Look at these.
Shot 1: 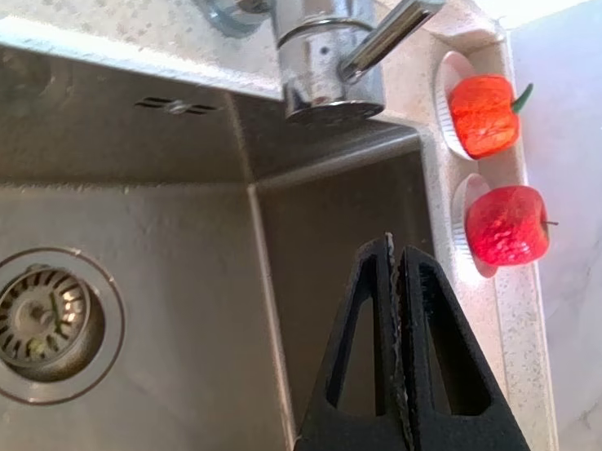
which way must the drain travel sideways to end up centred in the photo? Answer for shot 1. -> Right
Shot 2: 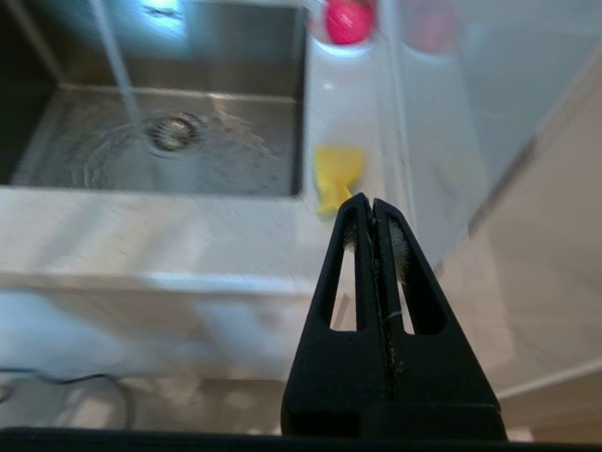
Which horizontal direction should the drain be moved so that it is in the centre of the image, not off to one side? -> Right
